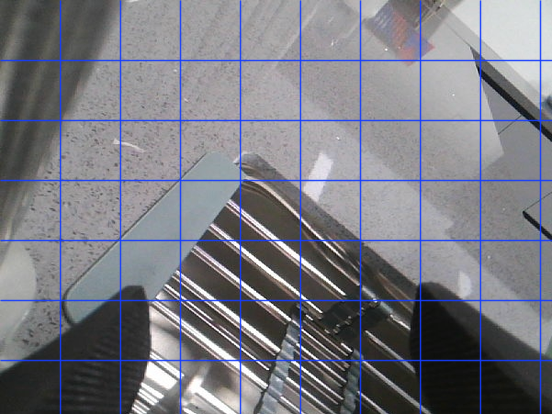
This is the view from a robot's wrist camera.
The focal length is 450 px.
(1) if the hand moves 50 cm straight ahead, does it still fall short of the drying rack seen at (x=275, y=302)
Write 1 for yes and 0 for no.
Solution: 0
